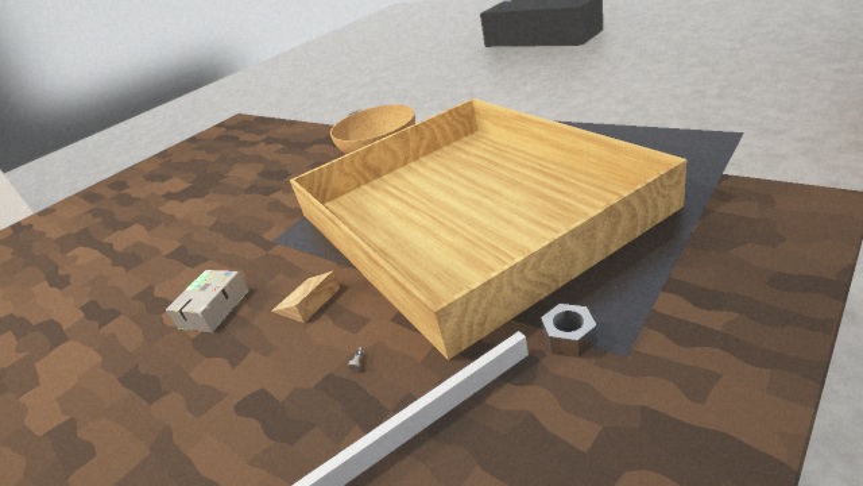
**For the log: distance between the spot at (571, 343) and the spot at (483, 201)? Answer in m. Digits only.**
0.266

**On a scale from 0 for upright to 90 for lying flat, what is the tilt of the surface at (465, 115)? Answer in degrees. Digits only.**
0

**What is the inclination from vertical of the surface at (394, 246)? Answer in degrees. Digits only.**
90

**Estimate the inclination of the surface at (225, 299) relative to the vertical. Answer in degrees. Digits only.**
1

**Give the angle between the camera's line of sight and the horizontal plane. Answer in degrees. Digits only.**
33

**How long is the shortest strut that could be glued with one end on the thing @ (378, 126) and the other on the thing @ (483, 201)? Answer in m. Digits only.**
0.008

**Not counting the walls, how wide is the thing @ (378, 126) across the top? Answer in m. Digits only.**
0.131

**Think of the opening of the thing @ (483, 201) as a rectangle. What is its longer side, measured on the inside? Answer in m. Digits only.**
0.355

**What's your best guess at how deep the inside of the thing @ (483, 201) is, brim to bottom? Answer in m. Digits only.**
0.051

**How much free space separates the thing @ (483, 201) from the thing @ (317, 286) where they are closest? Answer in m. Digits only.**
0.030

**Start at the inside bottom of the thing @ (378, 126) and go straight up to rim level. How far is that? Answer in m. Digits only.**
0.048

